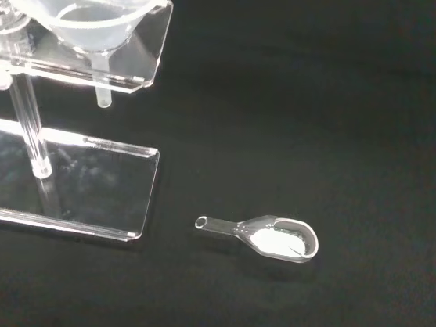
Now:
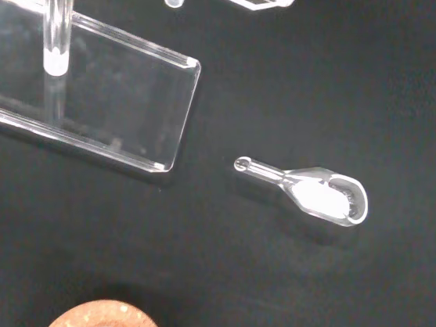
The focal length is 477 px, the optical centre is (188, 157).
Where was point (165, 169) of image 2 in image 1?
[136, 236]
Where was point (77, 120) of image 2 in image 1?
[62, 209]
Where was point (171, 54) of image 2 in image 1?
[134, 148]
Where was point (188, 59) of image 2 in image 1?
[149, 150]
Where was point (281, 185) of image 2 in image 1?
[237, 235]
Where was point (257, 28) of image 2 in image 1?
[205, 117]
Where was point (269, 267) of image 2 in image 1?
[238, 307]
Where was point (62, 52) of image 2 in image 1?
[43, 158]
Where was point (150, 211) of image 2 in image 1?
[127, 272]
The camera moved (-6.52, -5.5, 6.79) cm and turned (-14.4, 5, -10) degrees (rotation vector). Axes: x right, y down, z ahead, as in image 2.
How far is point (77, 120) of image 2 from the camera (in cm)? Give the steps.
Match in image 1: (62, 209)
Lens distortion: small
Without the rotation = (62, 209) rotated by (14.4, -5, 10) degrees = (18, 61)
Disparity in x = 18 - 77 = -59 px
Pixels from centre = 18 - 188 = -170 px
Depth = (focal length × move right - pixels from centre × move ahead) / disparity = (477 × (-6.52) - (-170) × 6.79) / (-59) = (-3110.04 - (-1154.3)) / (-59) = -1955.74 / (-59) = 33.1 cm
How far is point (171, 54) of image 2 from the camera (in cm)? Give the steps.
Match in image 1: (134, 148)
Lens distortion: small
Without the rotation = (134, 148) rotated by (14.4, -5, 10) degrees = (102, 11)
Disparity in x = 102 - 171 = -69 px
Pixels from centre = 102 - 188 = -86 px
Depth = (focal length × move right - pixels from centre × move ahead) / disparity = (477 × (-6.52) - (-86) × 6.79) / (-69) = (-3110.04 - (-583.94)) / (-69) = -2526.1 / (-69) = 36.6 cm
